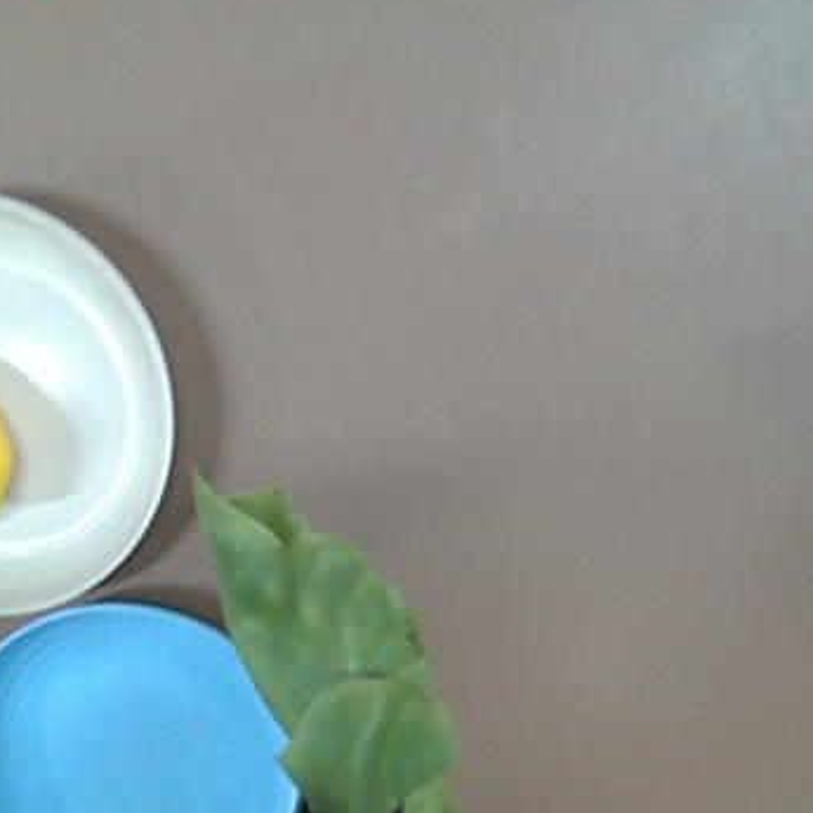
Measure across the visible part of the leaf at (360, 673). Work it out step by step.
Actual size ≈ 2.6 cm
Edge pixels: (271, 710), (422, 648)
Size in pixels = sqrt((422 - 271)^2 + (710 - 648)^2) = 163 px
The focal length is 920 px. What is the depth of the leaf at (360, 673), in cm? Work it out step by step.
Depth = focal length * actual size / size in pixels = 920 * 2.6 / 163 = 14.7 cm
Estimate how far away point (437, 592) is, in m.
0.430
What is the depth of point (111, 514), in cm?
42.7
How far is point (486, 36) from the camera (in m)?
0.371
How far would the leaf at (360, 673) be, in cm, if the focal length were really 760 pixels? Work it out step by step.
Depth = focal length * actual size / size in pixels = 760 * 2.6 / 163 = 12.1 cm
